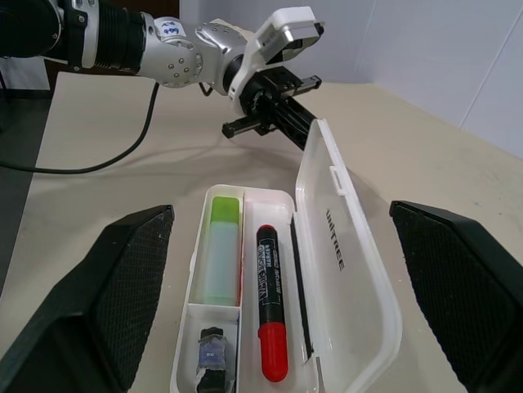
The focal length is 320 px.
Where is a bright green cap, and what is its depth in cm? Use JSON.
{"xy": [225, 208], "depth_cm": 31.3}
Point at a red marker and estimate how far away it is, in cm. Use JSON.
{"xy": [271, 332], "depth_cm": 22.2}
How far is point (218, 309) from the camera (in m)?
0.228
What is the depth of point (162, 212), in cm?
9.3
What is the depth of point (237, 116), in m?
0.521
